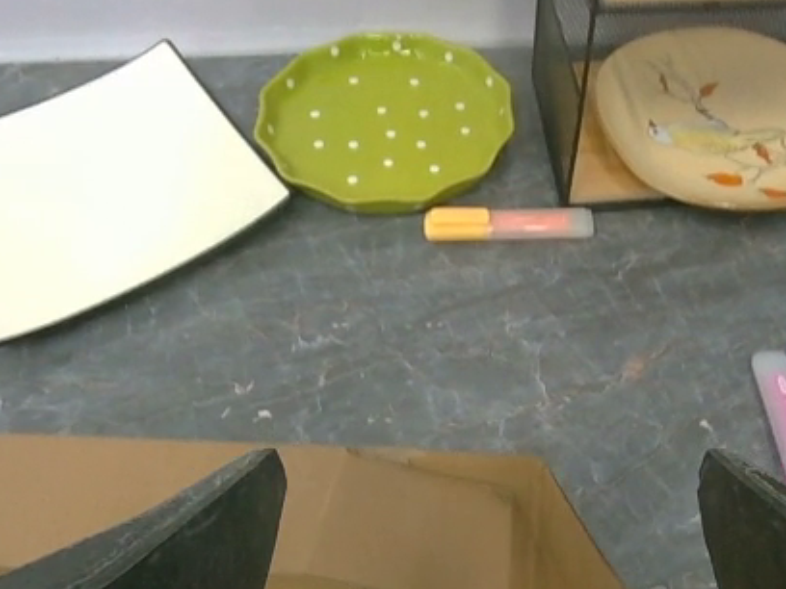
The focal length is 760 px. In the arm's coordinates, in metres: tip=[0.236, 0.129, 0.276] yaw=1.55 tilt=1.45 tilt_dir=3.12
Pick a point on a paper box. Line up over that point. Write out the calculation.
Paper box: pixel (467, 557)
Going straight down, the gripper lands at: (491, 587)
Gap right in the picture ≈ -0.007 m
Gap up in the picture ≈ 0.009 m
Picture right, in the arm's axes = (cos(yaw), sin(yaw)) = (cos(1.55), sin(1.55)) = (0.021, 1.000)
Picture up, in the arm's axes = (-sin(yaw), cos(yaw)) = (-1.000, 0.021)
Move = gap right × picture right + gap up × picture up = -0.007 × (0.021, 1.000) + 0.009 × (-1.000, 0.021) = (-0.009, -0.007) m
New position = tip + move = (0.236, 0.129) + (-0.009, -0.007) = (0.227, 0.122) m
Distance to move = √((-0.009)² + (-0.007)²) = 0.011 m
Lined up already (within 0.02 m)? 0.011 < 0.02, so yes
